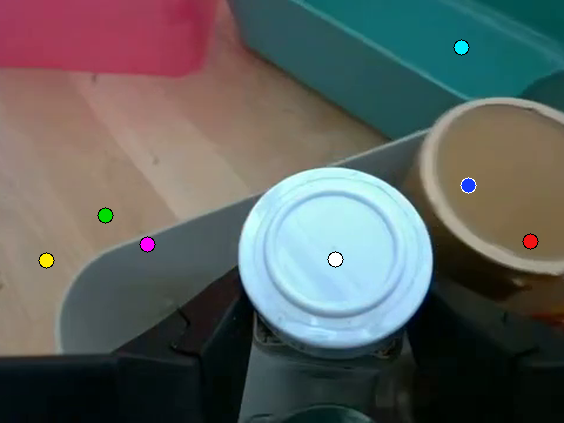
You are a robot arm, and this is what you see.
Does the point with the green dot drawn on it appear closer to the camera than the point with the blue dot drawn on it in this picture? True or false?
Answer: false
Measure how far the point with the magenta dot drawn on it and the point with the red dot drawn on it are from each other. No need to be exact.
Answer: 0.12 meters
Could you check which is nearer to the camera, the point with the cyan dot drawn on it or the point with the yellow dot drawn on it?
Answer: the point with the yellow dot drawn on it
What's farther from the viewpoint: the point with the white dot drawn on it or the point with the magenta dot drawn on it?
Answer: the point with the magenta dot drawn on it
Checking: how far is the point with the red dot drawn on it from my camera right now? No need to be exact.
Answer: 0.10 meters
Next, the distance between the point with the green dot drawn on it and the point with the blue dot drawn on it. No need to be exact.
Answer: 0.20 meters
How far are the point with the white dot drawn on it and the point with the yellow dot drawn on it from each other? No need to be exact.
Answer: 0.20 meters
